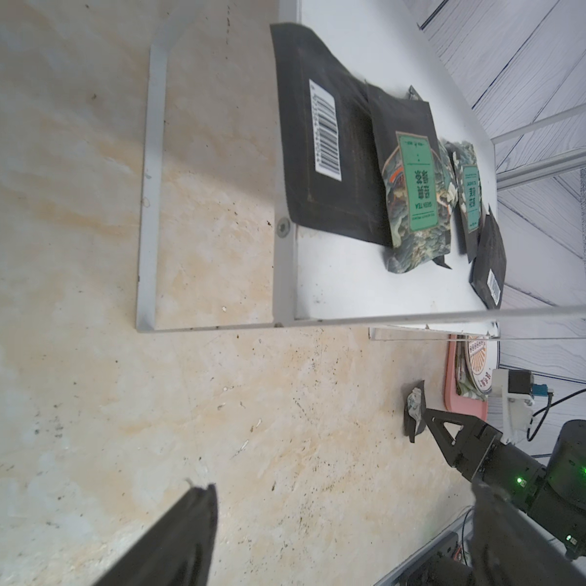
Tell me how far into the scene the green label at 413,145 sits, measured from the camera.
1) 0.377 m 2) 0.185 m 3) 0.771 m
2) 0.185 m
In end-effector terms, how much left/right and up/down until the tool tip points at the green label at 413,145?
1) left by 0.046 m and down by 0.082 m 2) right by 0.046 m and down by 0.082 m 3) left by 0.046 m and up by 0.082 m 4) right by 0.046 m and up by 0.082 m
4) right by 0.046 m and up by 0.082 m
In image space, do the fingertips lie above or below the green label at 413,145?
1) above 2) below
2) below
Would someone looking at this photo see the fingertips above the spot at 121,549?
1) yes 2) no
1) yes
